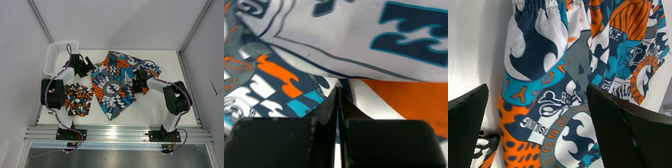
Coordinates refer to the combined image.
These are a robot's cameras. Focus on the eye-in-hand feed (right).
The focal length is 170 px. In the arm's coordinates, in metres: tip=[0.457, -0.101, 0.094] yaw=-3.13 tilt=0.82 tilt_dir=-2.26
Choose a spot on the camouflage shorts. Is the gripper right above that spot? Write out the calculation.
Camouflage shorts: at (485, 151)
Going straight down, the gripper lands at: (524, 82)
Gap right in the picture ≈ -0.031 m
Gap up in the picture ≈ -0.110 m
Picture right, in the arm's axes = (cos(yaw), sin(yaw)) = (cos(-3.13), sin(-3.13)) = (-1.000, -0.012)
Picture up, in the arm's axes = (-sin(yaw), cos(yaw)) = (0.012, -1.000)
Move = gap right × picture right + gap up × picture up = -0.031 × (-1.000, -0.012) + (-0.110) × (0.012, -1.000) = (0.030, 0.110) m
New position = tip + move = (0.457, -0.101) + (0.030, 0.110) = (0.487, 0.009) m
Length of the move = √(0.030² + 0.110²) = 0.114 m
Lined up (within 0.02 m)? 0.114 ≥ 0.02, so no
